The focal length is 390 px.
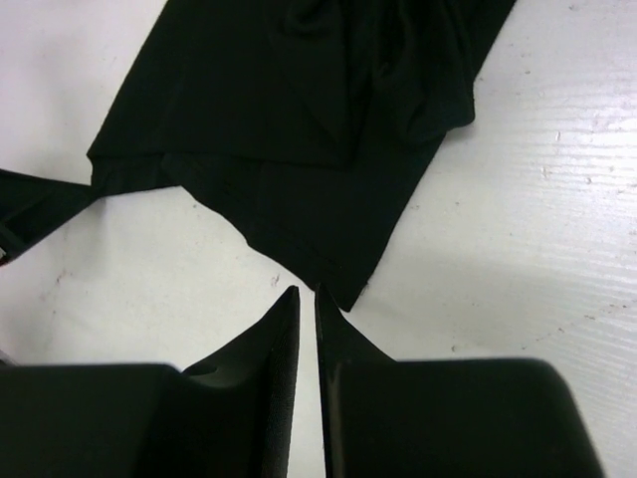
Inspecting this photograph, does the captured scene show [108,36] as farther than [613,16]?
Yes

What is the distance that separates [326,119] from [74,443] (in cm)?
18.3

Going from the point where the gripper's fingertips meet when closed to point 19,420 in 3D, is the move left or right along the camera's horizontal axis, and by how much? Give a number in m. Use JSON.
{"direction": "left", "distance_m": 0.019}

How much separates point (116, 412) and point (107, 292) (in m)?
0.35

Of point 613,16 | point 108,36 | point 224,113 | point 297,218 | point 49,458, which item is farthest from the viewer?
point 108,36

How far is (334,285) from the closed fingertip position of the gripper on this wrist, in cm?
6.4

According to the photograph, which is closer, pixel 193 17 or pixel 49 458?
pixel 49 458

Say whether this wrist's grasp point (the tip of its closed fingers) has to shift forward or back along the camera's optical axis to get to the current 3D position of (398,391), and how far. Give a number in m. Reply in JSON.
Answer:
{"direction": "back", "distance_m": 0.117}

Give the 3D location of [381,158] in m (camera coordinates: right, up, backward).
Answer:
(0.031, 0.042, -0.197)

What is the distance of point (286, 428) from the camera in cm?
10.5

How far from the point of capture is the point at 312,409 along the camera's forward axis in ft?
0.75

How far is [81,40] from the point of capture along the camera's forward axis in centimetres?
35.4

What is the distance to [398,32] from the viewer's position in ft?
0.58

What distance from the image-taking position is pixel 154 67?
0.29 m

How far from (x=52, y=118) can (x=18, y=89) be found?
88 mm

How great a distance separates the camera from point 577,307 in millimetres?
158

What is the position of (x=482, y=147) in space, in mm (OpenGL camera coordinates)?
(73, 43, -176)

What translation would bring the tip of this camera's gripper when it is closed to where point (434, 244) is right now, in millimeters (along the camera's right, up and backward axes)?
(60, 18, -39)

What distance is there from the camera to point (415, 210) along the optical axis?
193mm

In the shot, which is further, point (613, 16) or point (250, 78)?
point (250, 78)

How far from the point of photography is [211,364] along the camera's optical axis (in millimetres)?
77

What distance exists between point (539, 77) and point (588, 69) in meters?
0.02

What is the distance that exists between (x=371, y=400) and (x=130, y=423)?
2.0 centimetres

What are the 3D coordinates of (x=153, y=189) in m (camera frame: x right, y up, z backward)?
(-0.128, 0.041, -0.300)

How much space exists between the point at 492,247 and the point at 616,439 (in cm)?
8.8

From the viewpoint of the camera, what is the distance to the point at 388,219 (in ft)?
0.65

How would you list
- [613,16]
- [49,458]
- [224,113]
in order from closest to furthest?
1. [49,458]
2. [613,16]
3. [224,113]
